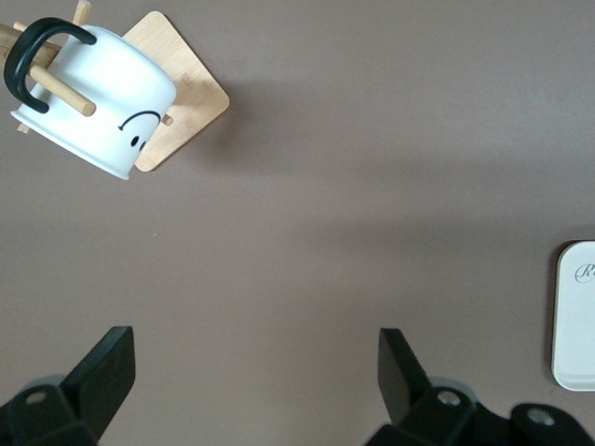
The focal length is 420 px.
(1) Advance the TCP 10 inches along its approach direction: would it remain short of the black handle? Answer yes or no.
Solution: no
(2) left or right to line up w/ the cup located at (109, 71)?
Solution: left
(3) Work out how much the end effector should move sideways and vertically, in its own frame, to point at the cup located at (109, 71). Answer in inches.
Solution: left 4.4 inches, up 5.3 inches
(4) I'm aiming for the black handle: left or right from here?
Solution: left
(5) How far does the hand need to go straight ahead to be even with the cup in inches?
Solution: 5.3 inches
